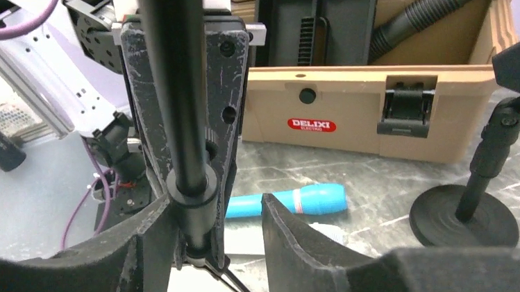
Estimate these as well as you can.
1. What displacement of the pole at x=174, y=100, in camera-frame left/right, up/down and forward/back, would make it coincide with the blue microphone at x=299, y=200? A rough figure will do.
Right by 11 centimetres, down by 7 centimetres, forward by 37 centimetres
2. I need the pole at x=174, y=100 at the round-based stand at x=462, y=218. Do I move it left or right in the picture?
Right
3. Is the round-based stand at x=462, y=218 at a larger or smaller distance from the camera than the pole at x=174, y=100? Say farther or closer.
Farther
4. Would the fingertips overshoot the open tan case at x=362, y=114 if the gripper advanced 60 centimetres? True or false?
True
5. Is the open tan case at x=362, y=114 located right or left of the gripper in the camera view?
Right
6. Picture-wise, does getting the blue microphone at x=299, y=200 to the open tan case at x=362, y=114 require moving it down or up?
Up
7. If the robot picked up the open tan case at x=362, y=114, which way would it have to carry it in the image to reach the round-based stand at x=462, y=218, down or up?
Down
